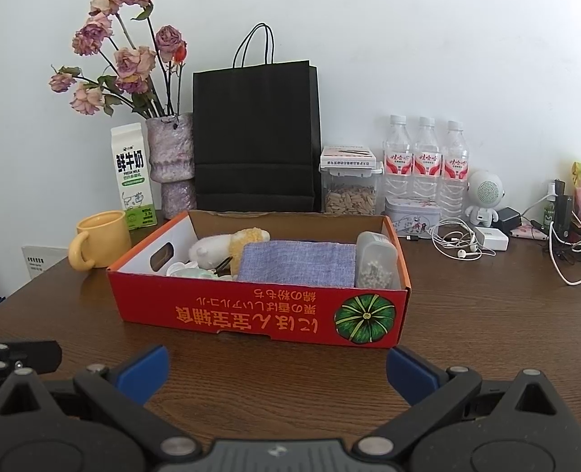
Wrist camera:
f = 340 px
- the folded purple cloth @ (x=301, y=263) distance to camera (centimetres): 37
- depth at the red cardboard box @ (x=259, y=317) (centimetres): 33
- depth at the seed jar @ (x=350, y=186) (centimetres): 63
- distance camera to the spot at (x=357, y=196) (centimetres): 63
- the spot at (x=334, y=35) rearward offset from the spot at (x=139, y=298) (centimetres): 28
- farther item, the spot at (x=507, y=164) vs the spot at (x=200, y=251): spot at (x=507, y=164)
